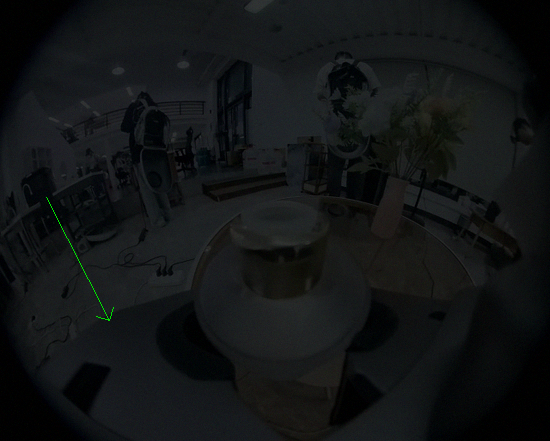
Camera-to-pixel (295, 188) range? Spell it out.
two hundred thirty-six centimetres
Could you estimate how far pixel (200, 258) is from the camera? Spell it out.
nineteen centimetres
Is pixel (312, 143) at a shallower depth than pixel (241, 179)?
yes
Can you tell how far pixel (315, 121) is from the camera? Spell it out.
two hundred seventeen centimetres
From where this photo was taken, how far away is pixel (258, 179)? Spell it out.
two hundred forty-three centimetres
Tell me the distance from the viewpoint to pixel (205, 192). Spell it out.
one hundred ninety-six centimetres
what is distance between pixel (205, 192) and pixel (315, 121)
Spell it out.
two hundred forty-six centimetres
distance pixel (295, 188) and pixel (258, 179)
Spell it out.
seventy-five centimetres
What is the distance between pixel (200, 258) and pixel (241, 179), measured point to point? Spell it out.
two hundred twenty-one centimetres
